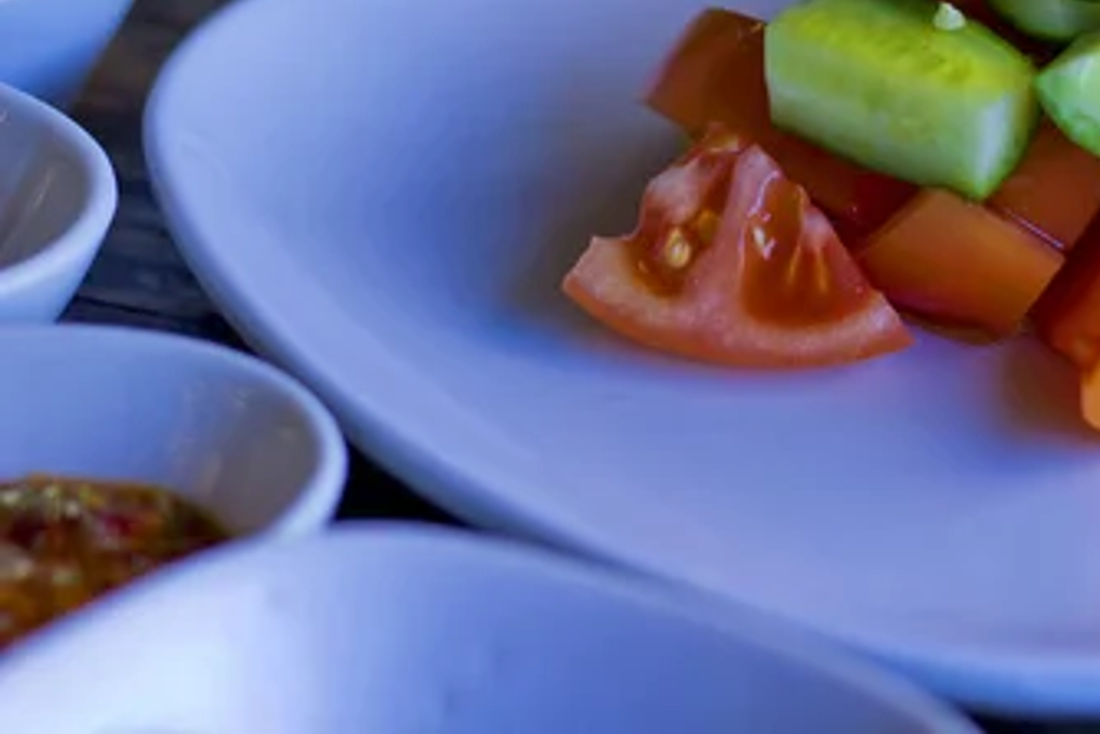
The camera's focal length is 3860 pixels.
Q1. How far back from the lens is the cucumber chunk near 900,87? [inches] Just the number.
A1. 17.2

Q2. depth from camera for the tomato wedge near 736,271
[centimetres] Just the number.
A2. 43.4

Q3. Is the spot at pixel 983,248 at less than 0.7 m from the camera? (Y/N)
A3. Y

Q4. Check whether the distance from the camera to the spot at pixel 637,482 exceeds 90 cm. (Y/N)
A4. N

